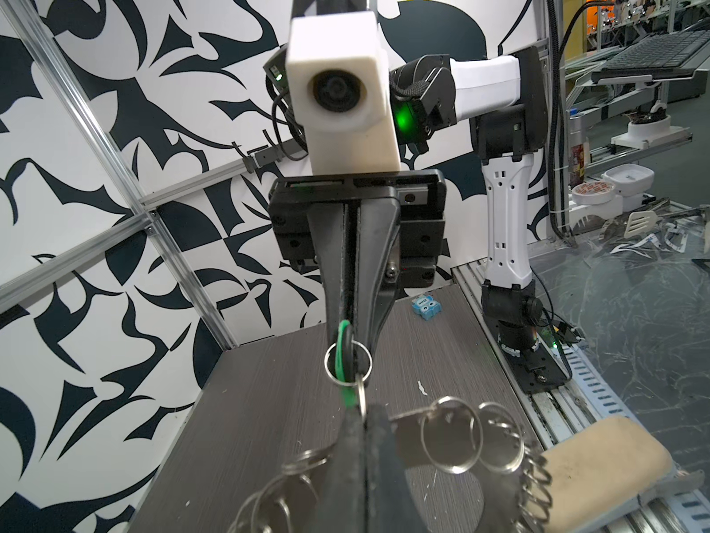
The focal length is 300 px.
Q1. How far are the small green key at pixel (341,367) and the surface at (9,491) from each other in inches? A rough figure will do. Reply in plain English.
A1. That's roughly 26 inches.

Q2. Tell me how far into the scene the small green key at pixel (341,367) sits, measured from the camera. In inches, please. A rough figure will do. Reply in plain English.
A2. I'd estimate 5 inches.

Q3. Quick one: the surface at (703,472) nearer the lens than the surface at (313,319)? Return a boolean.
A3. True

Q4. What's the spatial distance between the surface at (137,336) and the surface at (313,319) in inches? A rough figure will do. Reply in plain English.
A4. 17 inches

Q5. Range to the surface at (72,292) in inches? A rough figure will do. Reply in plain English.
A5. The camera is 23 inches from the surface at (72,292).

